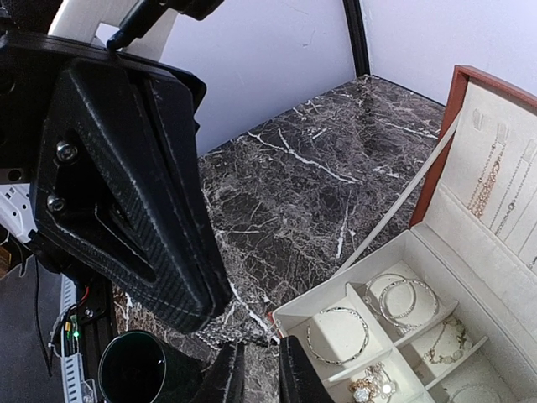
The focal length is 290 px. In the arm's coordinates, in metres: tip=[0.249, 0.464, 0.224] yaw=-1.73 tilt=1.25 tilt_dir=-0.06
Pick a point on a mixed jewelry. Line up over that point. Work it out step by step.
Mixed jewelry: at (375, 385)
Going straight down, the gripper lands at: (261, 347)
Error right in the image ≈ 0.057 m
Error up in the image ≈ 0.004 m
Image right, in the arm's axes = (cos(yaw), sin(yaw)) = (cos(-1.73), sin(-1.73)) = (-0.159, -0.987)
Image up, in the arm's axes = (-sin(yaw), cos(yaw)) = (0.987, -0.159)
Move = error right · image right + error up · image up = 0.057 · (-0.159, -0.987) + 0.004 · (0.987, -0.159) = (-0.005, -0.057) m
Target = tip + move = (0.249, 0.464) + (-0.005, -0.057) = (0.244, 0.407) m
Distance to move = √((-0.005)² + (-0.057)²) = 0.057 m
Lined up before the move (within 0.02 m)? 0.057 ≥ 0.02, so no
